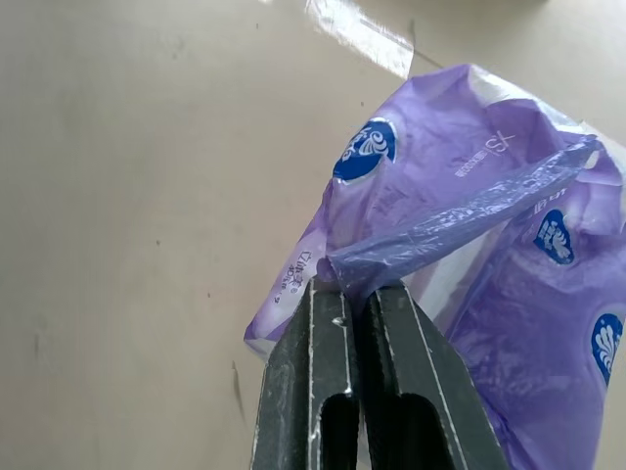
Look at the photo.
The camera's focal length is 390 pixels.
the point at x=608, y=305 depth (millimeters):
115
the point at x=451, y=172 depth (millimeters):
122
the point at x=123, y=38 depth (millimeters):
237
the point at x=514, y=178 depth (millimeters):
107
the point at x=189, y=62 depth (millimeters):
245
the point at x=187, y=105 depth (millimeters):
236
